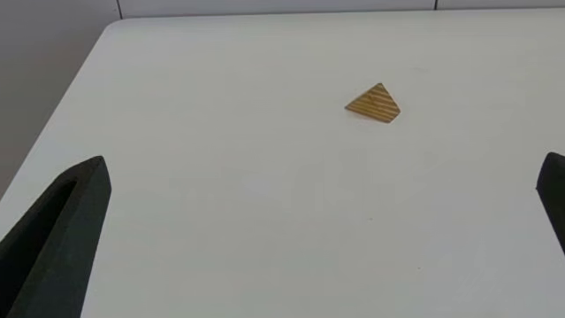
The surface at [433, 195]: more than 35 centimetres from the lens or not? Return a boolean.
true
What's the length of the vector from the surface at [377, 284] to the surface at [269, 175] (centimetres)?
14.1 centimetres
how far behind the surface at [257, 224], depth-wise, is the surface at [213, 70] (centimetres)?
19.9 centimetres
